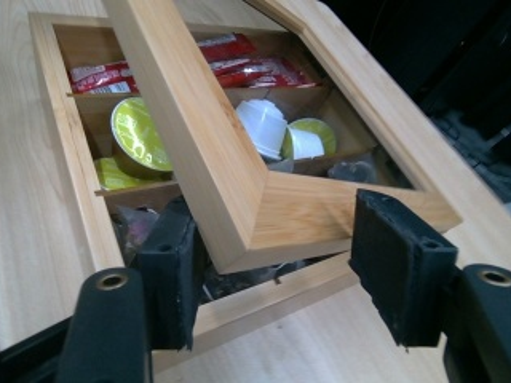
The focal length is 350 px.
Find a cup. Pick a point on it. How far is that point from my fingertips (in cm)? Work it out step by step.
Where the fingertips would meet: pixel (277, 211), depth ~ 11.2 cm
Cup: pixel (261, 115), depth ~ 24.5 cm
Forward = object depth - fingertip depth = 24.5 - 11.2 = 13.3 cm
Right of the fingertips ~ -0.1 cm
Down from the fingertips ~ -6.0 cm
Straight-line distance = sqrt(forward**2 + right**2 + down**2) = sqrt(13.3**2 + (-0.1)**2 + (-6.0)**2) = 14.6 cm
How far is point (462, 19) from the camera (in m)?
1.323
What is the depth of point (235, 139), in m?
0.114
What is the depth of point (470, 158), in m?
1.809
